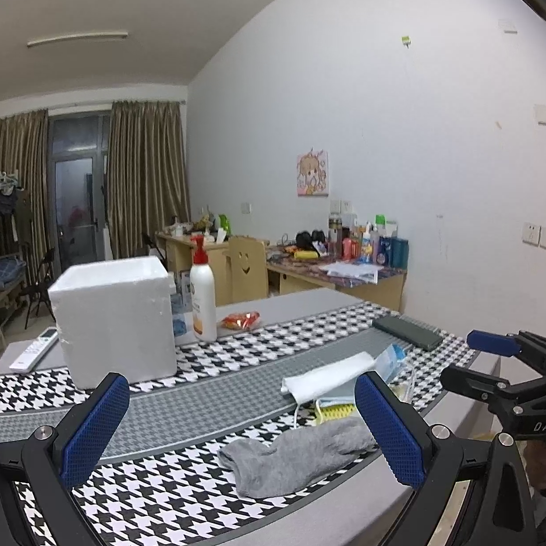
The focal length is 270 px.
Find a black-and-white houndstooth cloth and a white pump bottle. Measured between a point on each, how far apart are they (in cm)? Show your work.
Black-and-white houndstooth cloth: at (160, 500), depth ≈ 19.4 cm
White pump bottle: at (203, 296), depth ≈ 49.0 cm
Gap across the image ≈ 18.9 cm
Depth gap = 49.0 - 19.4 = 29.6 cm
Straight-line distance = √(gap across the image² + depth gap²) = √(18.9² + 29.6²) = 35.1 cm
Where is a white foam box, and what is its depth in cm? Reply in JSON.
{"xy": [116, 319], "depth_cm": 34.3}
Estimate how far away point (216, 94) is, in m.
2.60
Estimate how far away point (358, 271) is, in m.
1.08
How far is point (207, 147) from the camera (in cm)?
304.0
